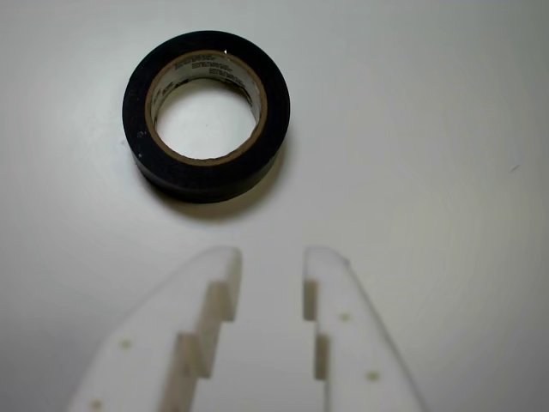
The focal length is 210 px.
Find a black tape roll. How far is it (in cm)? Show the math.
Position in the image: (221, 56)
Endpoints: (167, 192), (240, 38)
Span in the image = √((240 - 167)² + (192 - 38)²) = 170 px
Physical span ≈ 14.6 cm
Distance = focal length · physical span / span in the image = 210 · 14.6 / 170 = 18.0 cm
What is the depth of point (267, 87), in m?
0.177
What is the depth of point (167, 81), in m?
0.184
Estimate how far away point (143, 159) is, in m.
0.165
